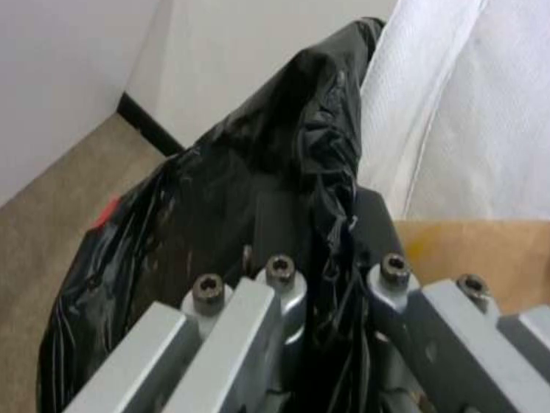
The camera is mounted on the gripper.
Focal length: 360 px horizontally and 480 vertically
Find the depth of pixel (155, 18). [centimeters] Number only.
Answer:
87.6
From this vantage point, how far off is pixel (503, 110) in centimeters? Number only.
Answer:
16.9
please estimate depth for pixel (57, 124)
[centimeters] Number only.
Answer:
67.5
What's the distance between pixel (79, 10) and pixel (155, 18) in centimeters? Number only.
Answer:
35.3
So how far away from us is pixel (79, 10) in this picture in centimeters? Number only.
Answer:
54.5
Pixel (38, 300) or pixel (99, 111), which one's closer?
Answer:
pixel (38, 300)
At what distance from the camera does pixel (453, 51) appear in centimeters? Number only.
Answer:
16.0
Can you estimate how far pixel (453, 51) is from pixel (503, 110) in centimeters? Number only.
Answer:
3.5
